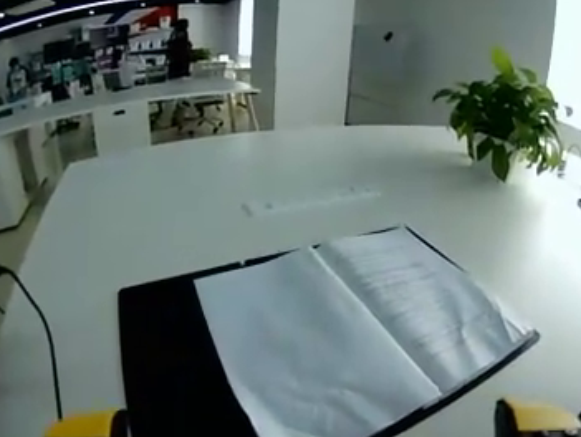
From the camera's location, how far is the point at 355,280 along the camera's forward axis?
1.492 feet

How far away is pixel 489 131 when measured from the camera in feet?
2.700

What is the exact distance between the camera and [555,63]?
176.2 centimetres

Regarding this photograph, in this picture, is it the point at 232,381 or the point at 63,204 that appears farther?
the point at 63,204

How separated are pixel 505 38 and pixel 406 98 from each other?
4.079ft

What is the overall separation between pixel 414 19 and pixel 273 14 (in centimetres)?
139.5

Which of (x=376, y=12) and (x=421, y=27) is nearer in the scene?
(x=421, y=27)

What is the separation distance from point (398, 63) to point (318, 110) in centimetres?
94.2

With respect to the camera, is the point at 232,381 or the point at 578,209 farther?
the point at 578,209

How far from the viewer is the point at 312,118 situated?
3081mm

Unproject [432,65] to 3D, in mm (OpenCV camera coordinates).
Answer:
(1278, -1442, 2807)

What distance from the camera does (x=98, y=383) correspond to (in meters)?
0.304

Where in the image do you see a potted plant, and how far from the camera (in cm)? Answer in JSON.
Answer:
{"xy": [505, 121], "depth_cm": 77.5}

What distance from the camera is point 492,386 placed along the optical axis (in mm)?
302

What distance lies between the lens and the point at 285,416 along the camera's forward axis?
28.5 cm

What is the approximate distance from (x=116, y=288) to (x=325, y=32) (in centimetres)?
291.0

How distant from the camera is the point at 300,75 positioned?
2832 mm

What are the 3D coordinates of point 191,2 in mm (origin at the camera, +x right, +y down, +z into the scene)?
(-1977, -4262, 5697)
